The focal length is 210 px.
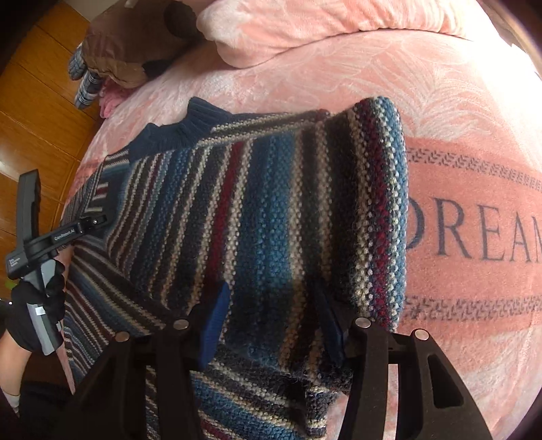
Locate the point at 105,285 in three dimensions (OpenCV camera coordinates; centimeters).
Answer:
(-21.8, 7.2, 20.3)

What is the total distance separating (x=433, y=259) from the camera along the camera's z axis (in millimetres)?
103

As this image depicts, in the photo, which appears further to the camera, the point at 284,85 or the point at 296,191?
the point at 284,85

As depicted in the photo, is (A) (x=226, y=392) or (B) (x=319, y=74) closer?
(A) (x=226, y=392)

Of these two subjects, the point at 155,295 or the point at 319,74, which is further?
the point at 319,74

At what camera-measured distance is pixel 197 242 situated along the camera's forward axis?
0.492 feet

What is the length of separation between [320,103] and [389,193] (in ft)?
0.461

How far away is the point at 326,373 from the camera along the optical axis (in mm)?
80

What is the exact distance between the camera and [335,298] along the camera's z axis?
93 millimetres

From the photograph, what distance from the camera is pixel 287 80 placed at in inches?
7.96

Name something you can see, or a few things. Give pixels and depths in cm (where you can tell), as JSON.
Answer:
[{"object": "pink pillow", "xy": [304, 30]}, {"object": "collar", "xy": [180, 132], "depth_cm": 21.3}, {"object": "brown garment", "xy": [132, 44]}, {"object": "pink blanket", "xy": [474, 162]}, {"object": "sweater", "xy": [271, 210], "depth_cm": 13.1}]

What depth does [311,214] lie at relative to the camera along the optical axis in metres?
0.115

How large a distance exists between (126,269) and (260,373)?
156mm

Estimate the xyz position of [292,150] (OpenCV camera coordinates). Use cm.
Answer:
(1.5, -5.6, 13.9)

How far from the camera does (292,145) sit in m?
0.141

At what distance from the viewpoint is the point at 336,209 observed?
104 millimetres

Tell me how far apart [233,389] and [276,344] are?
58 millimetres

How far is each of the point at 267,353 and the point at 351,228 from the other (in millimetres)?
83
